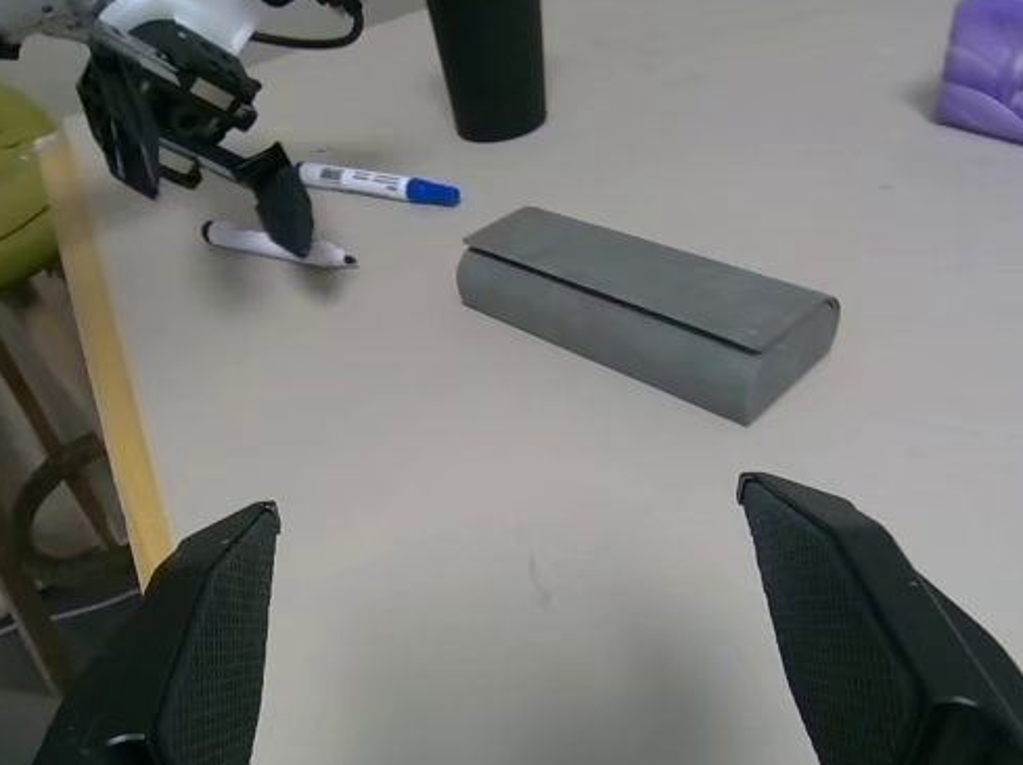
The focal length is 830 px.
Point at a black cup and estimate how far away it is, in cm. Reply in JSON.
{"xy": [486, 17], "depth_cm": 48.1}
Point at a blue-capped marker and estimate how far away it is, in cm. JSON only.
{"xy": [411, 187], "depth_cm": 48.4}
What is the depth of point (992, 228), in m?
0.361
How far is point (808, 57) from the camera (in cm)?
54.0
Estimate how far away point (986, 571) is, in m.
0.234
